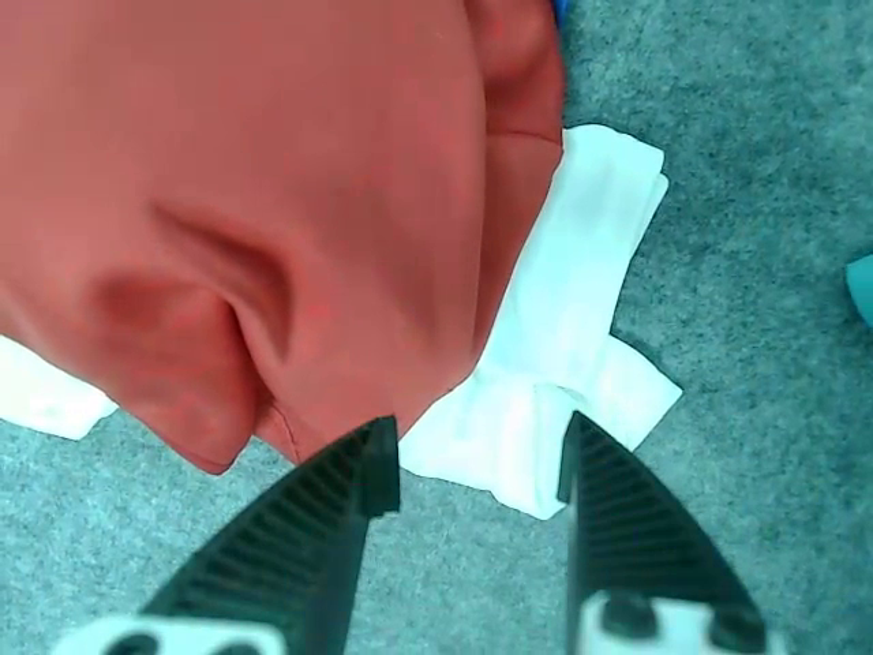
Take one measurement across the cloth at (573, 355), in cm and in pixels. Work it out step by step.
Real span: about 12.3 cm
Edges: (498, 499), (666, 180)
Apparent span = sqrt((666 - 498)^2 + (499 - 180)^2) = 361 px
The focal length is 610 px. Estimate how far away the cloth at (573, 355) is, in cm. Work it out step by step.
Distance from the camera = focal length * real span / apparent span = 610 * 12.3 / 361 = 20.8 cm
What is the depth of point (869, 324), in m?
0.220
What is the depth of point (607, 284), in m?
0.213
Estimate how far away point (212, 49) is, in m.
0.116
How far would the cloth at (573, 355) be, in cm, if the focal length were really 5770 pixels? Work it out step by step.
Distance from the camera = focal length * real span / apparent span = 5770 * 12.3 / 361 = 196.6 cm
